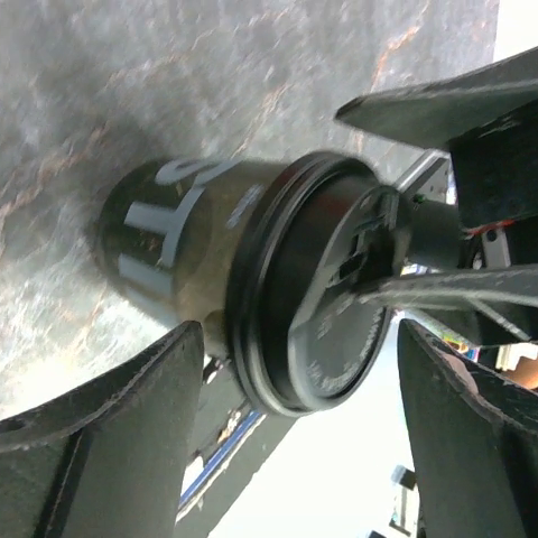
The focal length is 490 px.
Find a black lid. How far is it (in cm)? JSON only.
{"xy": [325, 234], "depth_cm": 13.5}
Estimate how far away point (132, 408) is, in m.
0.087
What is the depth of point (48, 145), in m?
0.167
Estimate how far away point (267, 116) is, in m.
0.261
